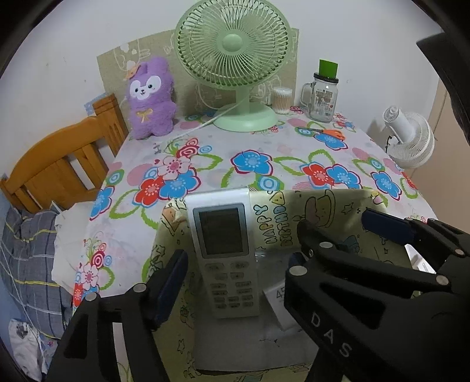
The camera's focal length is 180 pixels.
For my lab report, what is the width of the white remote control?
a. 0.067 metres b. 0.042 metres c. 0.106 metres
b
Work out which of the purple plush and the white remote control is closer to the camera.
a. the purple plush b. the white remote control
b
Depth to the green cap, please.
a. 0.678 metres b. 0.469 metres c. 0.325 metres
c
